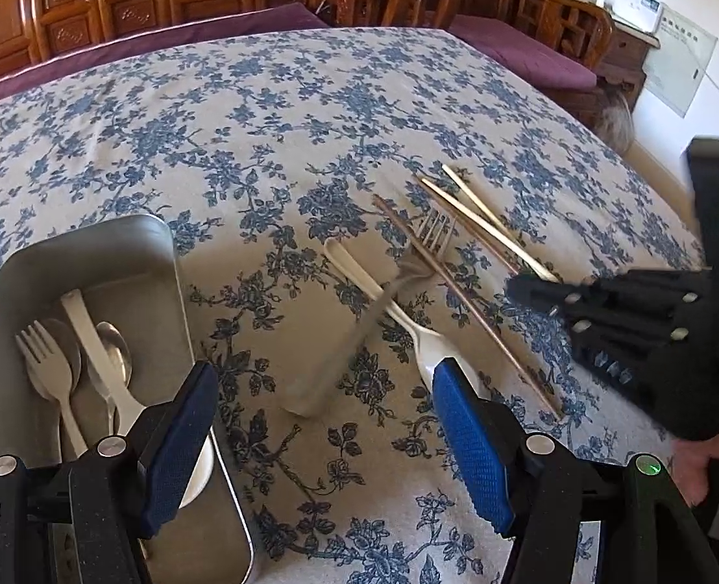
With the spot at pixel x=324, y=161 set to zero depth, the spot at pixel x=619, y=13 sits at 0.849 m.
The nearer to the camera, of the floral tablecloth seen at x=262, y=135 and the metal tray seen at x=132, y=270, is the metal tray.
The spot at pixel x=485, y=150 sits 0.390 m from the camera.
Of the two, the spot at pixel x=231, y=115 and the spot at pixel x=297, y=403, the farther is the spot at pixel x=231, y=115.
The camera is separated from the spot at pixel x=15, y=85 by 0.664 m.
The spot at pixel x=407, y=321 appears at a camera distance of 0.239 m.
